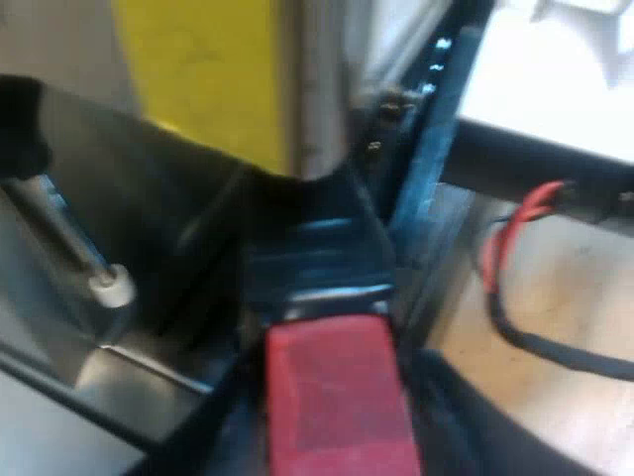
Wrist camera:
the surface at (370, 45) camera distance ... 8.8 centimeters.
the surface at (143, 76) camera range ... 9.6 centimeters.
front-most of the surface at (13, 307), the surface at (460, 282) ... The surface at (13, 307).
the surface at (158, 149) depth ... 25.5 centimeters.
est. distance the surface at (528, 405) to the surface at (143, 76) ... 27.2 centimeters.
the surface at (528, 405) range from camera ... 30.9 centimeters.
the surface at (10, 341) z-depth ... 24.9 centimeters.
